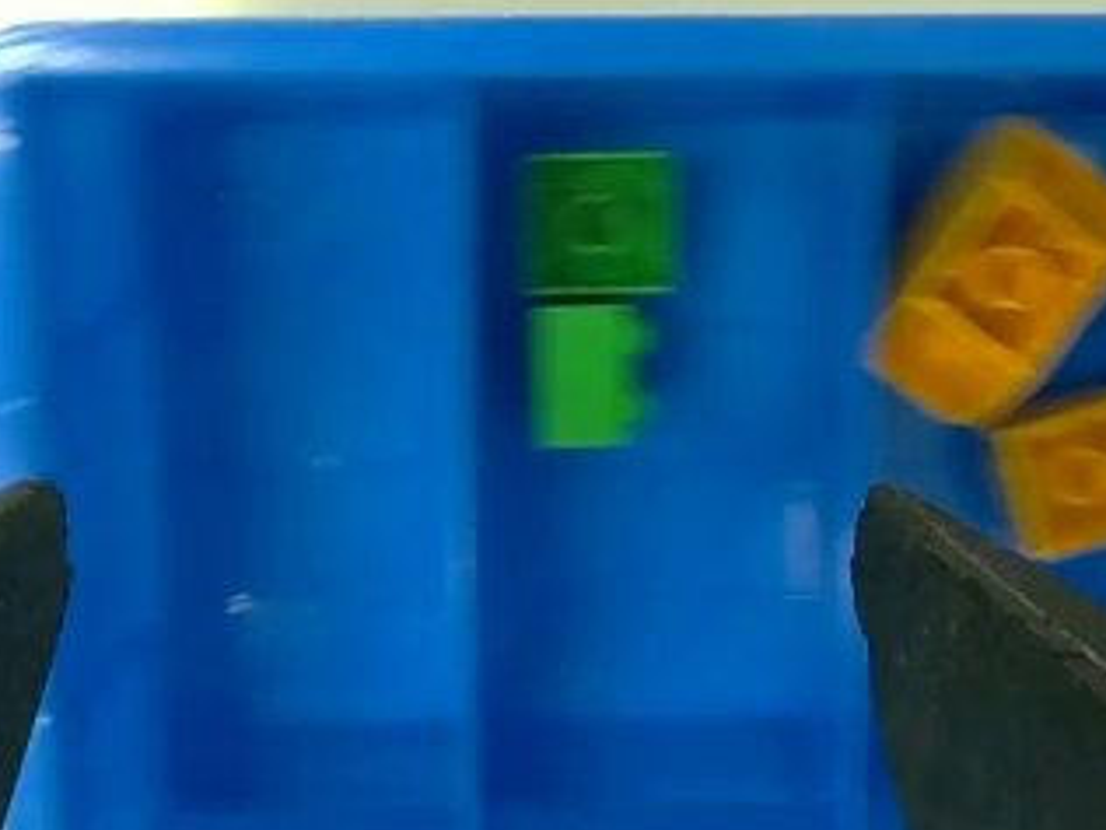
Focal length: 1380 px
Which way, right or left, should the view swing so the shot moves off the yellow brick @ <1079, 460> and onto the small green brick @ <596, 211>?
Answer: left
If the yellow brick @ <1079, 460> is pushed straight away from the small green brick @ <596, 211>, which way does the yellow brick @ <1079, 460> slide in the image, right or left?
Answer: right
